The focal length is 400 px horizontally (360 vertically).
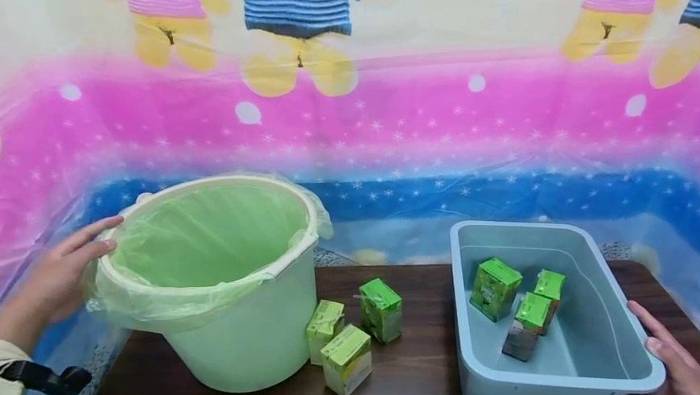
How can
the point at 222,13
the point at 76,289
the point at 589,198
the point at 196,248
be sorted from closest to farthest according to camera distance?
1. the point at 76,289
2. the point at 222,13
3. the point at 196,248
4. the point at 589,198

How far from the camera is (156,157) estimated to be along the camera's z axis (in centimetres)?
71.8

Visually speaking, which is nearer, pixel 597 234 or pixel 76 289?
pixel 76 289

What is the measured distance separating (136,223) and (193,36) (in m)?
0.29

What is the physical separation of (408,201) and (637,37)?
1.470 ft

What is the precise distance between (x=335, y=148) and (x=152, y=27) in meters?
0.31

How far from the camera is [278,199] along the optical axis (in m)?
0.61

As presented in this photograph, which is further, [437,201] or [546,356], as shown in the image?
[437,201]

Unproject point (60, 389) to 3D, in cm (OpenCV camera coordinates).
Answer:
(-27.2, 20.1, 37.9)

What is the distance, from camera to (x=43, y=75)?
1.953ft

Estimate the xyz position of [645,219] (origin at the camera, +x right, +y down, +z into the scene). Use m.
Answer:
(0.606, 0.050, 0.789)

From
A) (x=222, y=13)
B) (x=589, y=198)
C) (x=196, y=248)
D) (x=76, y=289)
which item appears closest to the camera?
(x=76, y=289)

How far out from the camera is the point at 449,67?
639 millimetres

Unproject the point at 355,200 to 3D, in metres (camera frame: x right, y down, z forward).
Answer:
(0.012, 0.008, 0.753)

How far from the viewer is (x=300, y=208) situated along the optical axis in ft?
1.90

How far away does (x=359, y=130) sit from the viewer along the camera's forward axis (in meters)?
0.68

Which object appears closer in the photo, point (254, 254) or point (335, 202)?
point (254, 254)

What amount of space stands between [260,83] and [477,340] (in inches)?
23.24

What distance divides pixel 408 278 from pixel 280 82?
0.47 meters

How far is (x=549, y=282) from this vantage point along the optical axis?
62.7 cm

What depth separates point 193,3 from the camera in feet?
1.89

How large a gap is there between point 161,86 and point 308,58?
237mm

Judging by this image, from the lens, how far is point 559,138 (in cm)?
69.9
